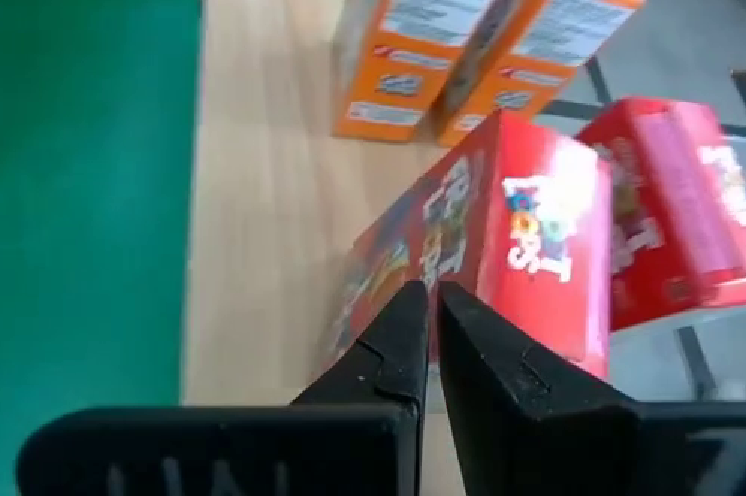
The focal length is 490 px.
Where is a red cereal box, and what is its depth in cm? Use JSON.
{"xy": [698, 259], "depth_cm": 14.1}
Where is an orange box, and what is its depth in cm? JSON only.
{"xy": [419, 0], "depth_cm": 18.1}
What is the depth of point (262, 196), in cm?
23.6
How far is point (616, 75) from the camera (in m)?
1.832
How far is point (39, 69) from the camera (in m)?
0.272
